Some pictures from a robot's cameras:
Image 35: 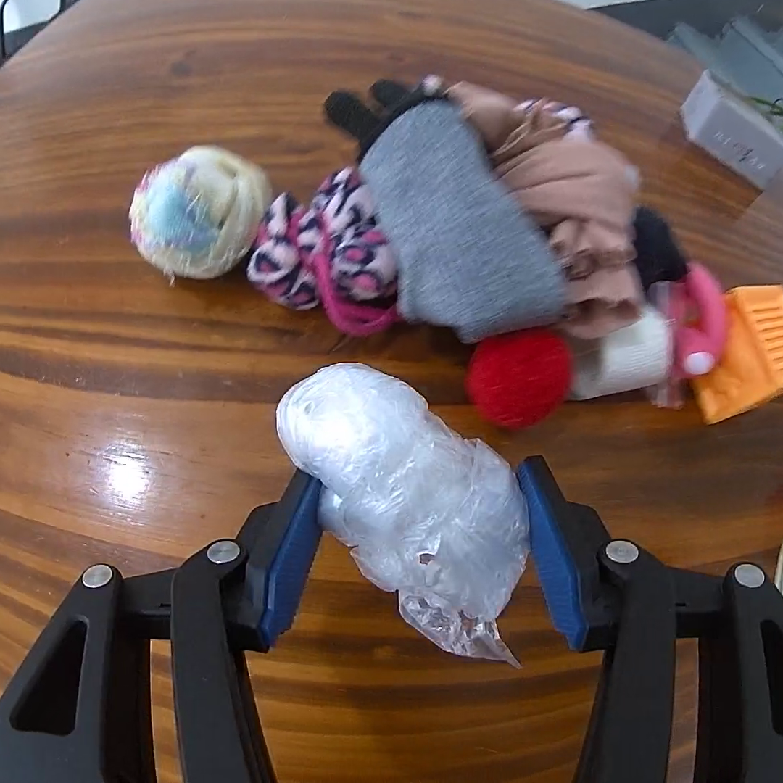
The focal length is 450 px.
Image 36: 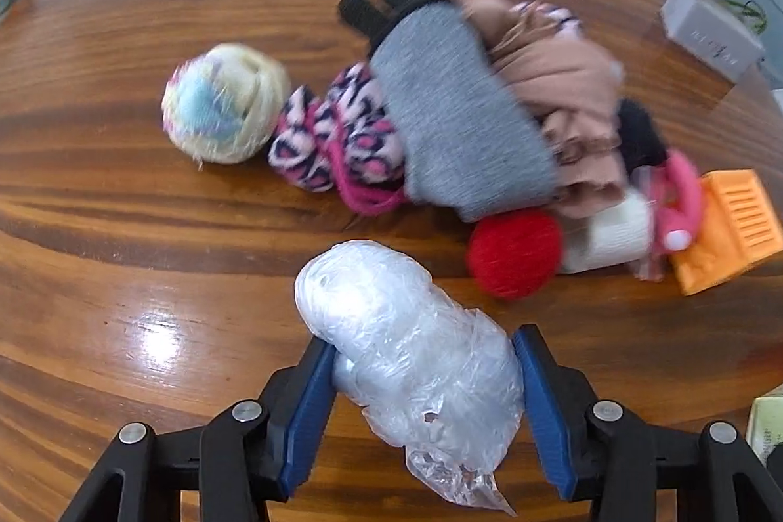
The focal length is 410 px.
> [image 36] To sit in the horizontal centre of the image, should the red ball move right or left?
left
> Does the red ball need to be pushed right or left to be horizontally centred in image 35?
left
